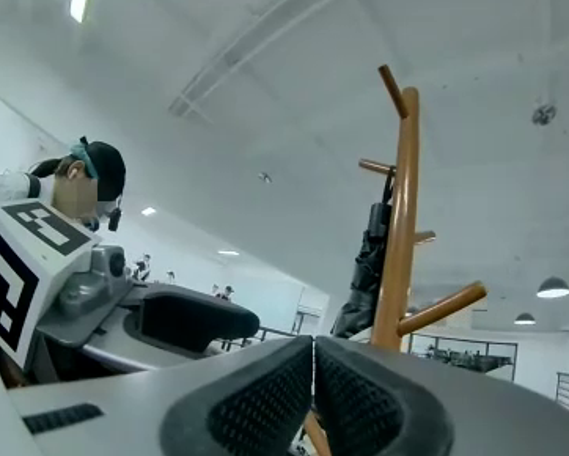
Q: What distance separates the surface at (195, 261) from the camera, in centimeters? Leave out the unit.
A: 573.5
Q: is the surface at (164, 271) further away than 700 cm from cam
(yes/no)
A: no
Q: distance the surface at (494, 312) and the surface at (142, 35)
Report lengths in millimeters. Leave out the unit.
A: 9027
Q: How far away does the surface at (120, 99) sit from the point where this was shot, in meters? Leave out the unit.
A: 2.852
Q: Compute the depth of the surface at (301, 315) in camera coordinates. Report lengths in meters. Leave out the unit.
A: 5.712
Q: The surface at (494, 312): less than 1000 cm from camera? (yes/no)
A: yes
